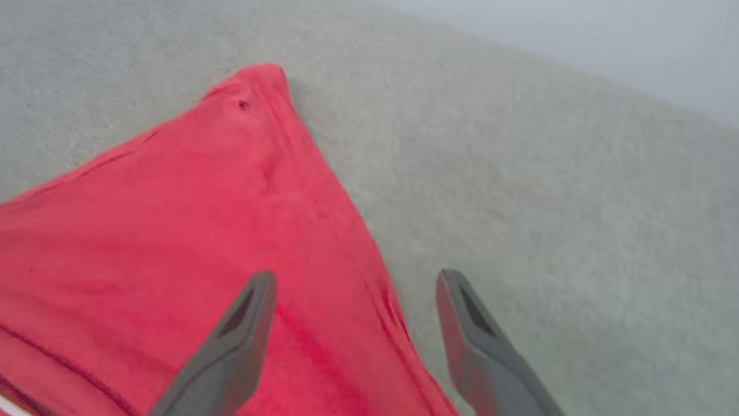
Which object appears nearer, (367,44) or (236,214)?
(236,214)

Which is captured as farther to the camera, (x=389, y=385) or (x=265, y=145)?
(x=265, y=145)

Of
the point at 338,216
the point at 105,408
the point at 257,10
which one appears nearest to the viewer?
the point at 105,408

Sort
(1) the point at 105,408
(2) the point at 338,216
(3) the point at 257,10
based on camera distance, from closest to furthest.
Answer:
1. (1) the point at 105,408
2. (2) the point at 338,216
3. (3) the point at 257,10

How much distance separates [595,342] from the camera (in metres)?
0.202

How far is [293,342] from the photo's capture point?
0.180 metres

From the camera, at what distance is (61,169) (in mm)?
248

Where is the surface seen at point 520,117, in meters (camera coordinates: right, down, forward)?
(0.096, -0.058, 0.258)

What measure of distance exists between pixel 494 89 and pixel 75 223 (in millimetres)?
263

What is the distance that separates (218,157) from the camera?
0.747 ft

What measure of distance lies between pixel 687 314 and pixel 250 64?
0.303 meters

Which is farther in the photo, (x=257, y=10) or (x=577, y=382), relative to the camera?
(x=257, y=10)

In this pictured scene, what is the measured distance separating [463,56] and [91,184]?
0.822 feet

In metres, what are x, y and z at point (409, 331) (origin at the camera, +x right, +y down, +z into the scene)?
(0.020, 0.063, 0.202)

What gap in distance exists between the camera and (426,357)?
7.76 inches

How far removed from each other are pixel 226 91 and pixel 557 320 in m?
0.238

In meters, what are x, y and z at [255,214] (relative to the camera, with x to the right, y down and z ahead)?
(-0.060, 0.004, 0.205)

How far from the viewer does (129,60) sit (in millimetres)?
286

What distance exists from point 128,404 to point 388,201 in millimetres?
160

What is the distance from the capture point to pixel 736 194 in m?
0.238

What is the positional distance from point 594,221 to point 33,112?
38.2cm

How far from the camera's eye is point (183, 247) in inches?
7.77

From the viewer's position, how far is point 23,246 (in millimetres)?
191
